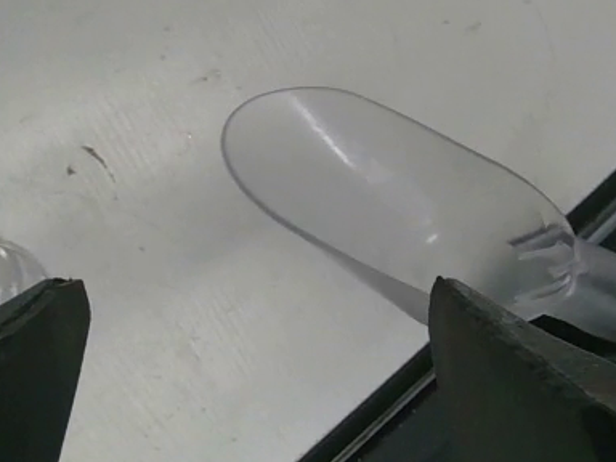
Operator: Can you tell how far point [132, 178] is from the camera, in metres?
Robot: Approximately 0.390 metres.
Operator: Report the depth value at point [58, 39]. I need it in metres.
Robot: Approximately 0.366 metres.
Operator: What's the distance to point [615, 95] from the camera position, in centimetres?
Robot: Approximately 58.6 centimetres.
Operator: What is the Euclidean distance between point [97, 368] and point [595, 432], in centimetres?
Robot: Approximately 34.6 centimetres.
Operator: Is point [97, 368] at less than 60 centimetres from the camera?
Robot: Yes.
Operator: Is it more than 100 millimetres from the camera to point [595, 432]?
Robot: No.
